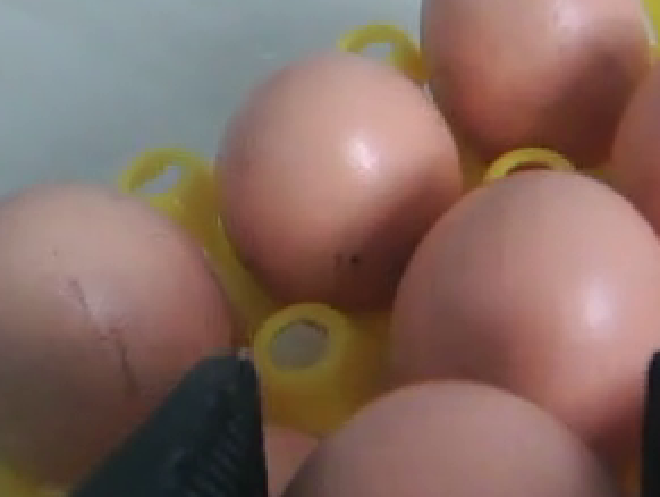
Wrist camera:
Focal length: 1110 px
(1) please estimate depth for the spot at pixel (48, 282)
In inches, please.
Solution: 6.6 inches
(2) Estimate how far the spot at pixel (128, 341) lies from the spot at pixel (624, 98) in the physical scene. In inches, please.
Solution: 3.6 inches
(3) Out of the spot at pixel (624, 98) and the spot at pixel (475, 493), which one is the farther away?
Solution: the spot at pixel (624, 98)
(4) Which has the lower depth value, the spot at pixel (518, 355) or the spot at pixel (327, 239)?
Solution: the spot at pixel (518, 355)
